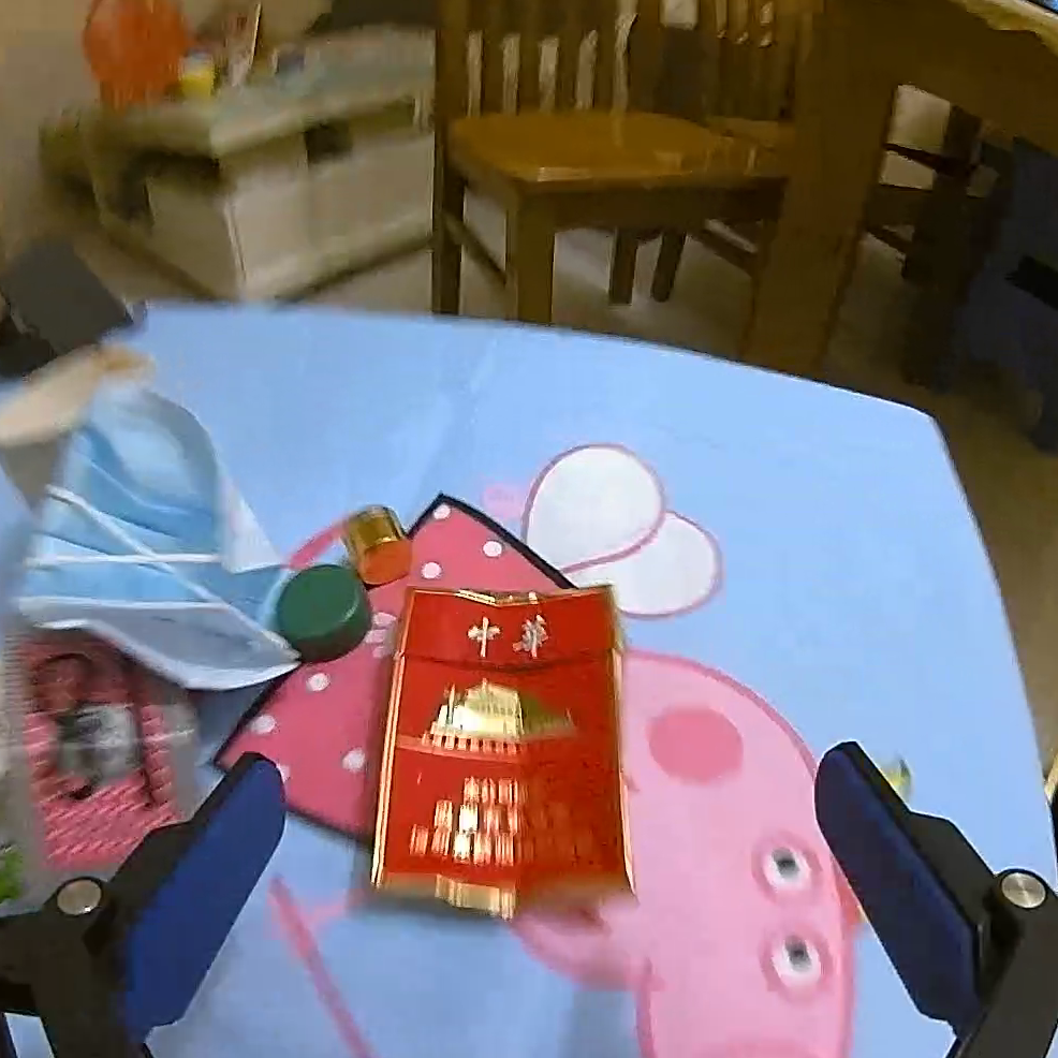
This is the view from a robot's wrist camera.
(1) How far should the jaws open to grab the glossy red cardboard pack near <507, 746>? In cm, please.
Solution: 6cm.
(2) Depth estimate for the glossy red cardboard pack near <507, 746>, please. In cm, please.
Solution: 17cm.
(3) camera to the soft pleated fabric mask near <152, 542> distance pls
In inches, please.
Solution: 6in.
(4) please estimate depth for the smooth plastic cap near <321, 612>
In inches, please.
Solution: 8in.
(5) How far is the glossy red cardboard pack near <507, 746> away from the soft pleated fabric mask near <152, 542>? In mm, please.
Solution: 108mm.
